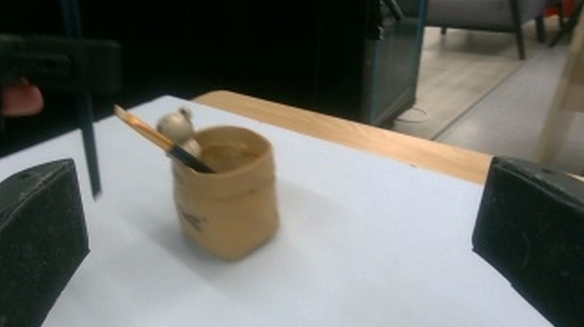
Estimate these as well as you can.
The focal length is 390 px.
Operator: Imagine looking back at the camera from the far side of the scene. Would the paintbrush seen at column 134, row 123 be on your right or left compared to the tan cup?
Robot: Right.
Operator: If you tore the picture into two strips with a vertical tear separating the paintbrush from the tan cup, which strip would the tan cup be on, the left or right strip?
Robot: Right.
